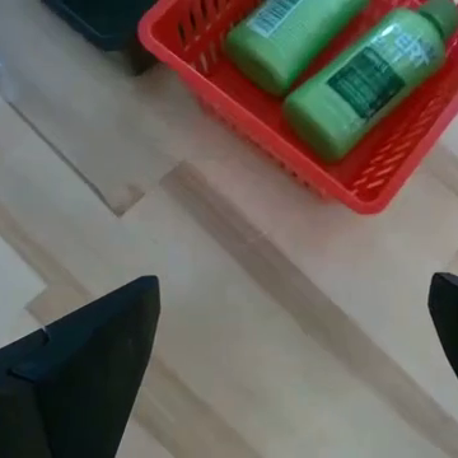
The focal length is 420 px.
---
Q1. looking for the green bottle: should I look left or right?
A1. right

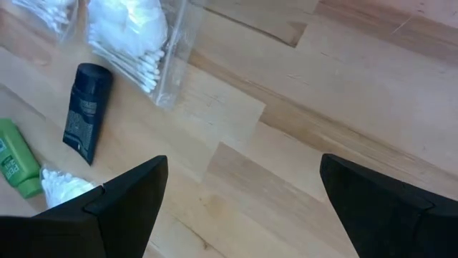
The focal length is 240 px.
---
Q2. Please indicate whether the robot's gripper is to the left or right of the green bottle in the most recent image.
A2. right

